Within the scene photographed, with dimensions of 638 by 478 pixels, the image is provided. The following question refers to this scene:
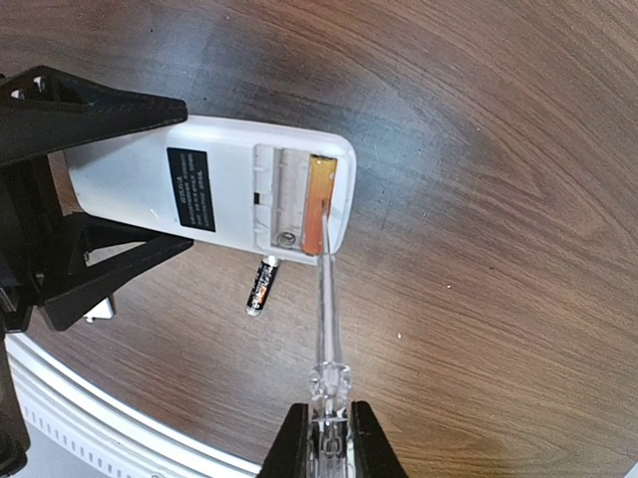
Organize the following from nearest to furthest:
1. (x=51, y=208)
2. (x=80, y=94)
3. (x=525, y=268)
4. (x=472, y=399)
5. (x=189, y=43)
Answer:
(x=80, y=94) → (x=51, y=208) → (x=189, y=43) → (x=525, y=268) → (x=472, y=399)

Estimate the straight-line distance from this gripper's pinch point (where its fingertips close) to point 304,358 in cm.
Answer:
11.3

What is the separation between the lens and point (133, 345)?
204 millimetres

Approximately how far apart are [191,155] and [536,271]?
0.681 feet

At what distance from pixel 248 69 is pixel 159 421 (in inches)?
10.22

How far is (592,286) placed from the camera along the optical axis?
19.2 cm

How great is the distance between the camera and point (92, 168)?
4.69 inches

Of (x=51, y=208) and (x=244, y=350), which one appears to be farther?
(x=244, y=350)

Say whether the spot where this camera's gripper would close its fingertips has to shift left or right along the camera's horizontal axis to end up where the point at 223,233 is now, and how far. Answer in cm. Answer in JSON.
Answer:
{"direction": "left", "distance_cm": 4.2}

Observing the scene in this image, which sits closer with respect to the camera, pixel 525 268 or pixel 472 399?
pixel 525 268

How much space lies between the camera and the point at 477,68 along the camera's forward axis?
0.543ft

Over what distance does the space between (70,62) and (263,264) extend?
0.196 metres

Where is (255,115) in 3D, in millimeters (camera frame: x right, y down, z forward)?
(-37, -66, 174)

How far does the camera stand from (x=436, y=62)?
6.52 inches

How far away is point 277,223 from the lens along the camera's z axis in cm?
12.9

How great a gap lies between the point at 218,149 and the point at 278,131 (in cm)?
2.2

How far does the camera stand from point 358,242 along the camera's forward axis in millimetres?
187

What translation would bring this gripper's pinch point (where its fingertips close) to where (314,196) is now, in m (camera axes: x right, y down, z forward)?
(-0.005, -0.069, 0.027)

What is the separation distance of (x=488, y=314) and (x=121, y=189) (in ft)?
0.708

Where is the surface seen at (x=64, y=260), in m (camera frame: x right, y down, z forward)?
(-0.116, 0.010, 0.120)

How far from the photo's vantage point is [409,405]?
21.0 cm

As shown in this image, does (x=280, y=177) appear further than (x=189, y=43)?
No

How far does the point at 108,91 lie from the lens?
0.106 meters

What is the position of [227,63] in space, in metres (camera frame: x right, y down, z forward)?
(-0.054, -0.098, 0.168)

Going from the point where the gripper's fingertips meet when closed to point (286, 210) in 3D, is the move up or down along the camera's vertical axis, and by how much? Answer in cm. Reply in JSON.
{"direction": "up", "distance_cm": 6.4}

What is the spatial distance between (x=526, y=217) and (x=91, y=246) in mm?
248

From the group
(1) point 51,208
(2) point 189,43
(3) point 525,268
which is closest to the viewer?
(1) point 51,208
